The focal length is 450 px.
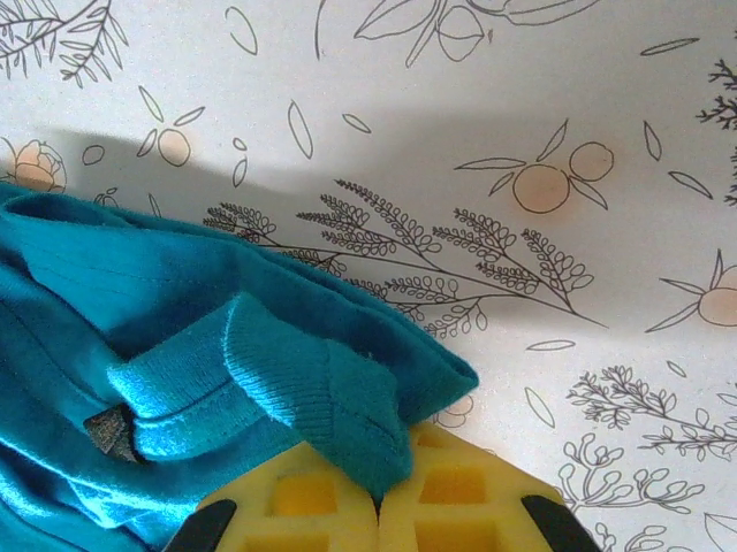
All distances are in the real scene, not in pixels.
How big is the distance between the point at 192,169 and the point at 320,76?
0.136ft

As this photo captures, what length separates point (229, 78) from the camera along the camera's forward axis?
0.341 feet

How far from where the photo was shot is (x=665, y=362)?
10.4 centimetres

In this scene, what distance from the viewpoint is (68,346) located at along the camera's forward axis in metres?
0.118

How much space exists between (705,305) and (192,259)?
0.116 m

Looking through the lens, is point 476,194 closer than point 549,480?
Yes

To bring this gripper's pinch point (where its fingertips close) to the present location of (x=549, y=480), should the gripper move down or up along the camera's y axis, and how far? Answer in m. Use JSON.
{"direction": "down", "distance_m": 0.021}

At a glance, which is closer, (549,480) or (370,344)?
(370,344)

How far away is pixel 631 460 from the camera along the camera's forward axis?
0.380 feet

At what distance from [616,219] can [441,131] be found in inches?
1.65

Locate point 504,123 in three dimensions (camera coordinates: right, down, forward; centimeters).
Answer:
(2.8, -3.2, 9.4)

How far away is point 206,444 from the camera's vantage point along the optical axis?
95mm

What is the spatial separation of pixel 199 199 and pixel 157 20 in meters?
0.042

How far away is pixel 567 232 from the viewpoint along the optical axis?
0.324 ft

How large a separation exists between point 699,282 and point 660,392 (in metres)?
0.029

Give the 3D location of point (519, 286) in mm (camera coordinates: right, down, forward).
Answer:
(35, 3, 106)

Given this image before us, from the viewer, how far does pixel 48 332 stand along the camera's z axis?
11.9cm

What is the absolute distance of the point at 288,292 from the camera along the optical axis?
0.344ft

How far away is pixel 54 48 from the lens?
11.1 centimetres

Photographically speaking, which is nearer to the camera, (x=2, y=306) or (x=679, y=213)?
(x=679, y=213)

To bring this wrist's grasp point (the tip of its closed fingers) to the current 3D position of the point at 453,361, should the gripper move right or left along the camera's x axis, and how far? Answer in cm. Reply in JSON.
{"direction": "right", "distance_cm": 1.8}

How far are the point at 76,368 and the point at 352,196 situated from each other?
0.278 ft

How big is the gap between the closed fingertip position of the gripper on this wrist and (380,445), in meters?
0.018

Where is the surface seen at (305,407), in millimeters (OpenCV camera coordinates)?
(-11, 22, 73)

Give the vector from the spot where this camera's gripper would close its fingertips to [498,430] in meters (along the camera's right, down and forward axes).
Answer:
(0.033, 0.007, 0.029)
